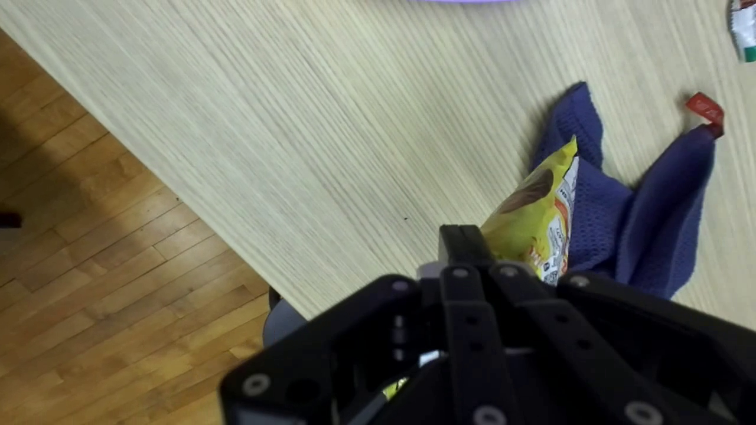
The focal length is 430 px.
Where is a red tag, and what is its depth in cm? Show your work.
Pixel: (706, 111)
Opposite edges: (692, 96), (723, 128)
Size in the image = √((723 − 692)² + (128 − 96)²) = 45 px
Real size ≈ 3.3 cm
Distance = focal length × real size ÷ size in the image = 430 × 3.3 ÷ 45 = 31.5 cm
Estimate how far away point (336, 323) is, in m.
0.104
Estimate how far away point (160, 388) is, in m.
1.394
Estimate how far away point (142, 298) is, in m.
1.240
